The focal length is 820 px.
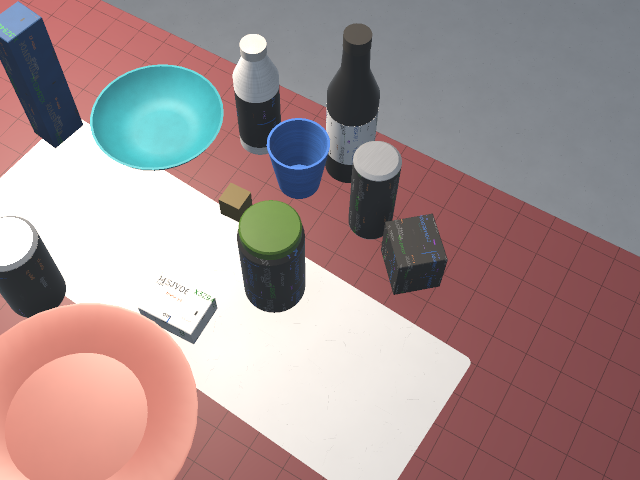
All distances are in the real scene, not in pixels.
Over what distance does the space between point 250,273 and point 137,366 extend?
0.17 metres

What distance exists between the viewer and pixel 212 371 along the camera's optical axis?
907mm

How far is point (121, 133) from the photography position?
41.65 inches

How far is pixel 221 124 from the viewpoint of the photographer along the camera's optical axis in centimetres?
102.8

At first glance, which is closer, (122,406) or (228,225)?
(122,406)

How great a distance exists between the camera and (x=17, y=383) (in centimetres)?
89.2

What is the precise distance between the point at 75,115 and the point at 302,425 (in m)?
0.49

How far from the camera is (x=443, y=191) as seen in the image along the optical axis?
102.9 cm

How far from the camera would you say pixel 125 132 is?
3.485 feet

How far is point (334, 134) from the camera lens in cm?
95.9

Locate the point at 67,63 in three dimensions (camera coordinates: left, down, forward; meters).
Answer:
(0.345, -0.241, 1.125)

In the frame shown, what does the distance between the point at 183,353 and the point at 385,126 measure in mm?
1081

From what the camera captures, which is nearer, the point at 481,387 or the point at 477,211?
the point at 481,387

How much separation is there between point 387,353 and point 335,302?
0.279 ft

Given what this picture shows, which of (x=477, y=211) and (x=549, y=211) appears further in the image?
(x=549, y=211)

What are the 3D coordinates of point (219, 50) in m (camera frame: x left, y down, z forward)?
(0.241, -0.454, 1.974)

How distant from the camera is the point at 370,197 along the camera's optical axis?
0.91 m
